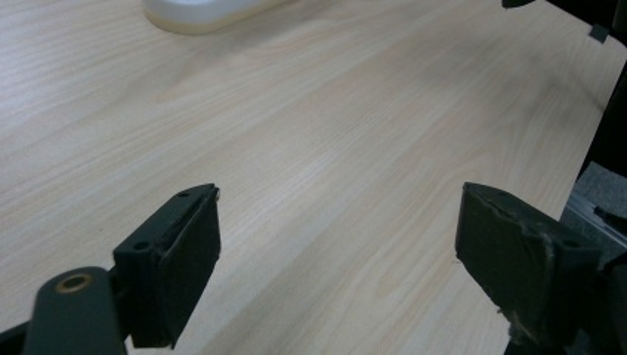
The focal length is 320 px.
- Estimate the camera's range to the spot at (580, 48). Answer in cm. Answer in JSON.
- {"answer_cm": 38.7}
- Distance between the spot at (172, 256) and the spot at (175, 102) please
Answer in cm. Answer in JSON.
- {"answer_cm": 16.3}
- Which is closer to where the photo was taken from, the spot at (98, 30) or the spot at (113, 230)? Answer in JSON.
- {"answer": "spot at (113, 230)"}
- What's the camera depth reading for the spot at (74, 272) (cm)? Answer in JSON.
- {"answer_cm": 6.4}
- What's the as-the-crow-flies distance from the spot at (258, 48) to the spot at (98, 30) (cm)? Answer in JSON.
- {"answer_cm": 11.3}
- Guess how far the spot at (172, 256) is from the lens. Answer in cm. Answer in JSON.
- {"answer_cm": 6.8}
- Depth reading at the spot at (258, 48) (cm)? Answer in JSON.
- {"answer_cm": 25.4}
- Length of the straight line joining the spot at (113, 230) and the spot at (580, 48) (cm)? Answer in JSON.
- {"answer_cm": 51.5}
